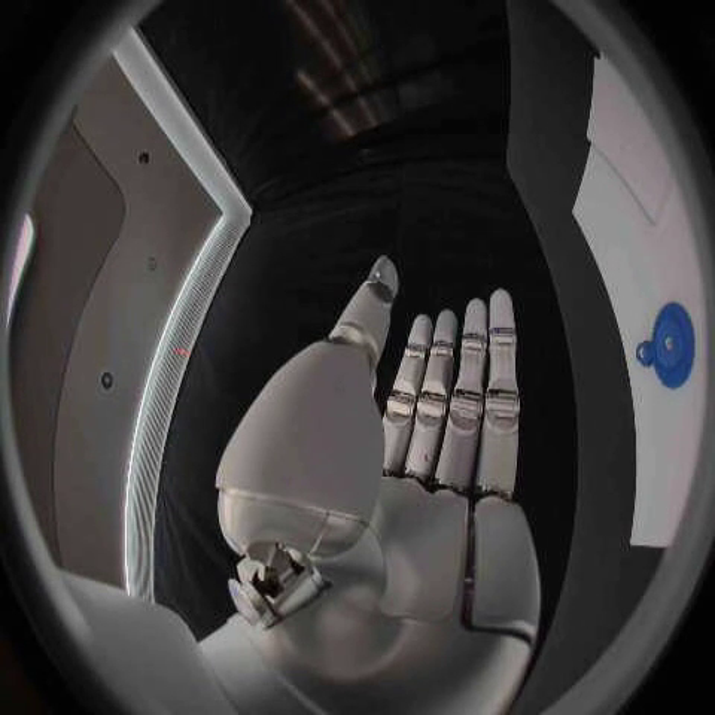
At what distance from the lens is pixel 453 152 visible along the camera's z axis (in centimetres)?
79.7

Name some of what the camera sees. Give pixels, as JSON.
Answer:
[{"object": "board", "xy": [633, 166]}]
